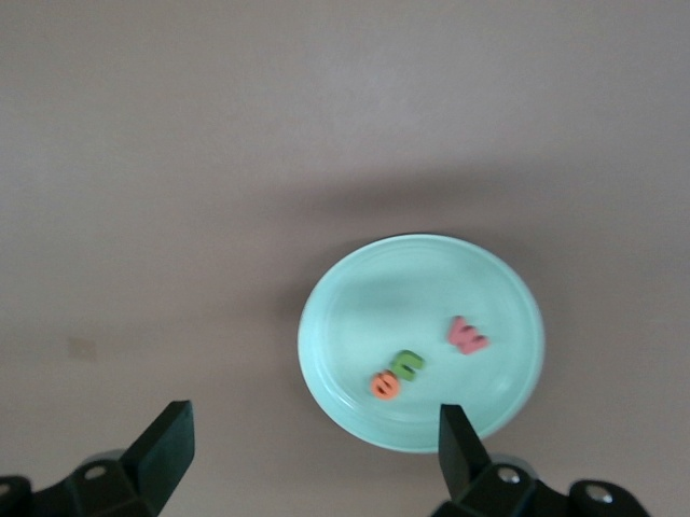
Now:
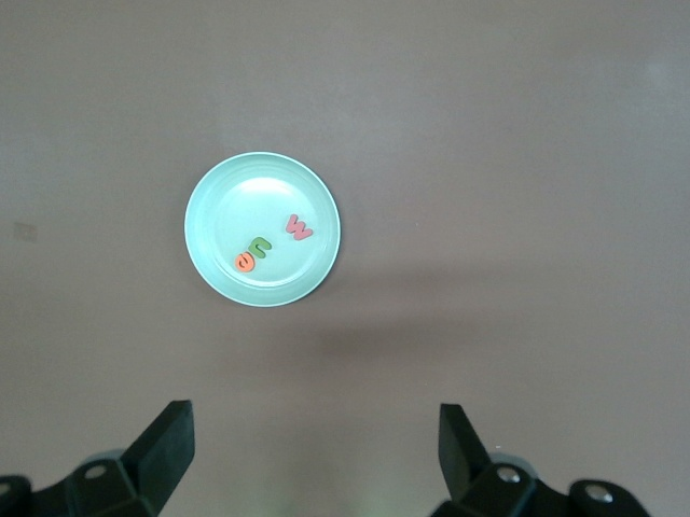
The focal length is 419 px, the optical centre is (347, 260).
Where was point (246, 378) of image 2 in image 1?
out of view
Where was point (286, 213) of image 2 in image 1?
[447, 314]
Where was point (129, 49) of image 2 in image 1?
[194, 81]
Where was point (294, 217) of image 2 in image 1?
[460, 319]
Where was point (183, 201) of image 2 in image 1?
[290, 302]
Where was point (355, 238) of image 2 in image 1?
[553, 344]
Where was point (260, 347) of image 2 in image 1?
[407, 488]
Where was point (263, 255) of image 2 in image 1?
[412, 377]
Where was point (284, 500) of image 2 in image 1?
out of view
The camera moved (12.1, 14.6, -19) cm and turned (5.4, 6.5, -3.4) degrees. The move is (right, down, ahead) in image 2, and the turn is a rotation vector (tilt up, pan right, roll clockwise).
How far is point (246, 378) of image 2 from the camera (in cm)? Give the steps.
Match in image 1: out of view, so can't triangulate
Depth by eye ≈ 59.1 cm
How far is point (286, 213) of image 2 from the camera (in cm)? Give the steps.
Match in image 1: (447, 314)
Lens distortion: small
Corrected for the turn = (447, 314) rotated by (-5.4, -6.5, 3.4) degrees = (395, 358)
Shift in y = 358 - 213 = 145 px
Pixels from centre = 358 - 260 = 98 px
Depth = (focal length × move down - pixels from centre × move ahead) / shift = (419 × 14.6 - 98 × (-19)) / 145 = (6117.4 - (-1862)) / 145 = 7979.4 / 145 = 55.0 cm
